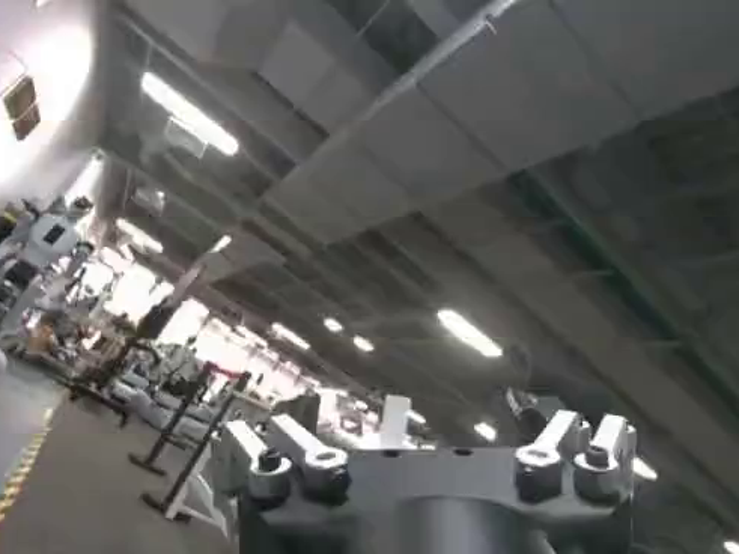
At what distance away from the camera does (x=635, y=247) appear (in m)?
4.652

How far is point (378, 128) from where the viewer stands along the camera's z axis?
438.4 centimetres

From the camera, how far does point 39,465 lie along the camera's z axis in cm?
282.3

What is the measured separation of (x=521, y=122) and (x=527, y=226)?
2.038 metres

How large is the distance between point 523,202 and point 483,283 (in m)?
1.980

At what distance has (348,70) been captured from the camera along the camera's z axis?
185.07 inches

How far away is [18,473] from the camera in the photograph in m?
2.480

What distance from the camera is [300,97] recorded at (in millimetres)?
5511

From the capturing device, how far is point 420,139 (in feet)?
13.669

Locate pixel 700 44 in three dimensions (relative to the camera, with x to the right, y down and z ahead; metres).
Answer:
(1.573, -1.103, 2.283)

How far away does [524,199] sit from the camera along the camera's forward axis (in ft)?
16.218

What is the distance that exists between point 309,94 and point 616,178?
3.216m

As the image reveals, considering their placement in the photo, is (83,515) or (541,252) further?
(541,252)

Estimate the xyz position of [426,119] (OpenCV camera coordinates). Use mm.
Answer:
(455, -1234, 3923)

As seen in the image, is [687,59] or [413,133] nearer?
[687,59]

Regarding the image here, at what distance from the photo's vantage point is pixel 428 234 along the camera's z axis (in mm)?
6618

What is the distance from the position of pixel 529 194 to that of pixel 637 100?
214.3cm

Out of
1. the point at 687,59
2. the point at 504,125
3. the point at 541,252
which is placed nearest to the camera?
the point at 687,59

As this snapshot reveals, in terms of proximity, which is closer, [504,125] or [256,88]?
[504,125]

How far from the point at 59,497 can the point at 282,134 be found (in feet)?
15.073

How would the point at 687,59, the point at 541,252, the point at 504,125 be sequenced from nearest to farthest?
1. the point at 687,59
2. the point at 504,125
3. the point at 541,252

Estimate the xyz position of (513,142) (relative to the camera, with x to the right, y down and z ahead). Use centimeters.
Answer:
(104.6, -97.0, 356.0)

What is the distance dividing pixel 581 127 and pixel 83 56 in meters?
5.324
